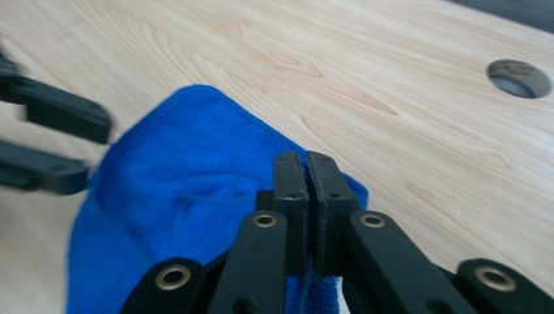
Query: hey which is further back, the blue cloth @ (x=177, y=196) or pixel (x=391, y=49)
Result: The farther one is pixel (x=391, y=49).
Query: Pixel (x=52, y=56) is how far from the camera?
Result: About 28.1 cm.
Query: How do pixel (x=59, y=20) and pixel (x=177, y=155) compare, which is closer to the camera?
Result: I'd say pixel (x=177, y=155).
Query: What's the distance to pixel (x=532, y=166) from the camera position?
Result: The depth is 19.6 cm.
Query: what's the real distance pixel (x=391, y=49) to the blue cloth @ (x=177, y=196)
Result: They're about 23.4 cm apart.
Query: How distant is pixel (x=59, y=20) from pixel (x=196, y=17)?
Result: I get 15.6 cm.
